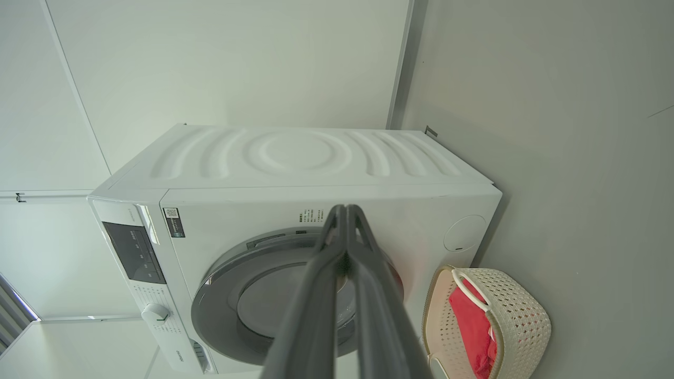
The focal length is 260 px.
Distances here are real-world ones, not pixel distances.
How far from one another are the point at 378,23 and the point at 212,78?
1.819ft

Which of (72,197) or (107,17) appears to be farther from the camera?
(72,197)

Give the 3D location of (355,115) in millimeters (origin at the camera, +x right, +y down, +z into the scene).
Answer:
(68, -346, 959)

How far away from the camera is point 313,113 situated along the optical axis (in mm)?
932

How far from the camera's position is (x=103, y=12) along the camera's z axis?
67.6cm

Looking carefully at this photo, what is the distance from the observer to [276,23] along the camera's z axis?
2.533 feet

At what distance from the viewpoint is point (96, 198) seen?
37.7 cm

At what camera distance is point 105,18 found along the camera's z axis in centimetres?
68.2

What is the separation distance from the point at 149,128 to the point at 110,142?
0.148 m

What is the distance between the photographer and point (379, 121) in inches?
38.85

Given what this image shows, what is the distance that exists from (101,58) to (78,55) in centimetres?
6.2

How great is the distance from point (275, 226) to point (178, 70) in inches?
27.61

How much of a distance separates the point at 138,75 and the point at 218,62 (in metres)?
0.244

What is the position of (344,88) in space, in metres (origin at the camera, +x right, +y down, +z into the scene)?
(0.027, -0.422, 0.903)

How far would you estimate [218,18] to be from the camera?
28.94 inches

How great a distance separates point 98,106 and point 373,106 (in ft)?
2.973

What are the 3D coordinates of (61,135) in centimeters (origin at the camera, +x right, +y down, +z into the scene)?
(-90.2, -23.9, 80.7)

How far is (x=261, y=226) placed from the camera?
0.418 metres

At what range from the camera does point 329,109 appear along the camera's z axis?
932 mm
